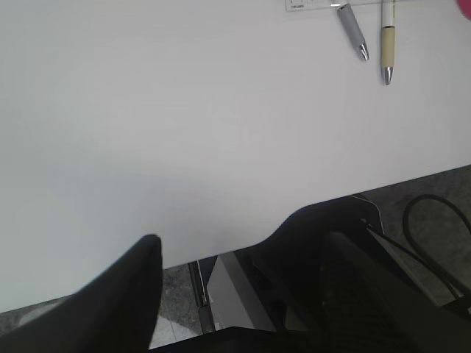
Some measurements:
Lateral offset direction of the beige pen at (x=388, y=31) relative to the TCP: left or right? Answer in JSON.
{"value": "right"}
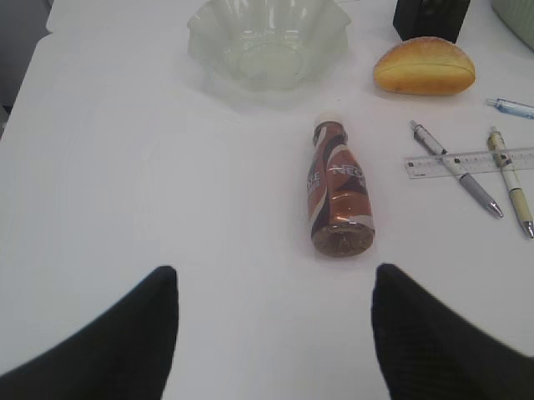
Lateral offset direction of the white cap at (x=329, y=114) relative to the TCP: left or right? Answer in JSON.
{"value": "right"}
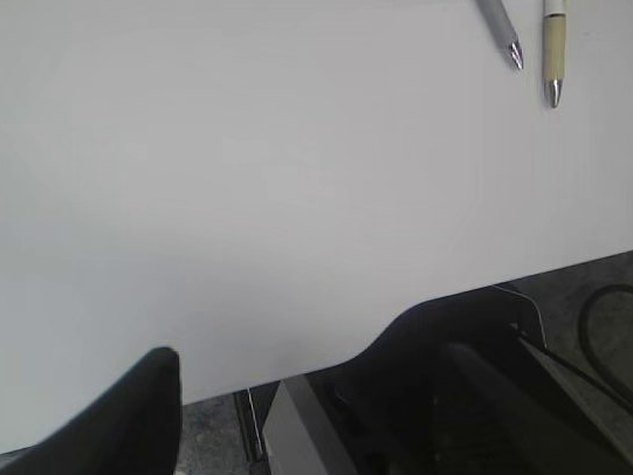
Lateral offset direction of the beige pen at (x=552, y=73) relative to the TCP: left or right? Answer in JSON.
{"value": "right"}
